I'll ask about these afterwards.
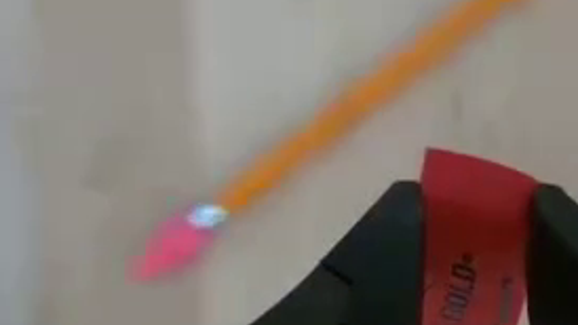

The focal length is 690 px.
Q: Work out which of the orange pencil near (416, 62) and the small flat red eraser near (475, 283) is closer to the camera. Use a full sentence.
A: Of the two, the orange pencil near (416, 62) and the small flat red eraser near (475, 283), the one nearest the camera is the small flat red eraser.
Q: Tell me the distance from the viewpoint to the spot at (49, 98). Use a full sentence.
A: From where the picture was taken, the spot at (49, 98) is about 0.215 m away.
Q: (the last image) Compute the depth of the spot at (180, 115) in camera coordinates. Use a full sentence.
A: Relative to the camera, the spot at (180, 115) sits at a depth of 0.207 m.
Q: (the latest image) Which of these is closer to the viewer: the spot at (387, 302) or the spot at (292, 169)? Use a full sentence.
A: From the camera's viewpoint, the closer of the spot at (387, 302) and the spot at (292, 169) is the spot at (387, 302).
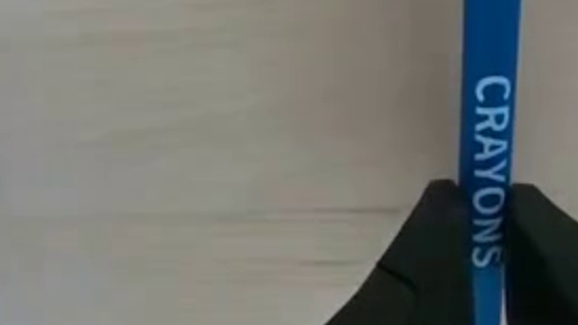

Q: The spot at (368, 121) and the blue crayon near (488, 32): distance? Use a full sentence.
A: The blue crayon near (488, 32) lies at a distance from the spot at (368, 121) of about 0.034 m.
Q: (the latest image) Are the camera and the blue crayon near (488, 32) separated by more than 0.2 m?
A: No.
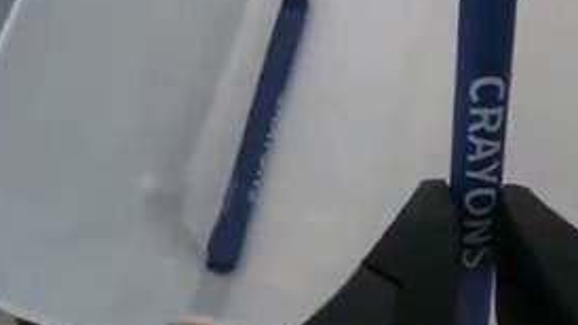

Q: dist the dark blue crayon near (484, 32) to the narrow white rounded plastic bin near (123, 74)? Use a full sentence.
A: The Euclidean distance from the dark blue crayon near (484, 32) to the narrow white rounded plastic bin near (123, 74) measures 0.106 m.
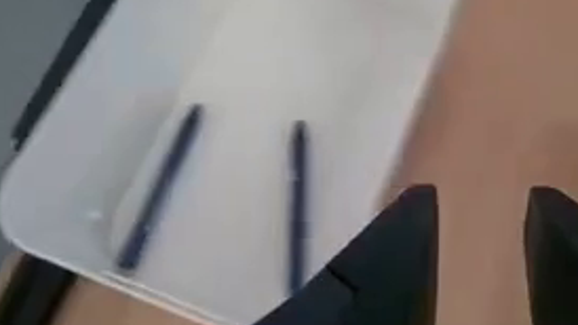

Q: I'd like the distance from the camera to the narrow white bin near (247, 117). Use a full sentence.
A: Along the camera's viewing axis, the narrow white bin near (247, 117) is 0.371 m out.
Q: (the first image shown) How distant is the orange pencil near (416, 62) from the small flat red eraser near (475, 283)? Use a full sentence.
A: The direct distance between the small flat red eraser near (475, 283) and the orange pencil near (416, 62) works out to 0.100 m.
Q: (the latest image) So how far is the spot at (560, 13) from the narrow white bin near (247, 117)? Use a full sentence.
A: The spot at (560, 13) and the narrow white bin near (247, 117) sit about 0.183 m from each other.
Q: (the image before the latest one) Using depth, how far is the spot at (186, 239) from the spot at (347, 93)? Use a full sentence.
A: Taking depth into account, the spot at (186, 239) and the spot at (347, 93) are 0.059 m apart.
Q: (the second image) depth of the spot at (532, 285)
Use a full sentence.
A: The z-distance from the camera to the spot at (532, 285) is 0.074 m.
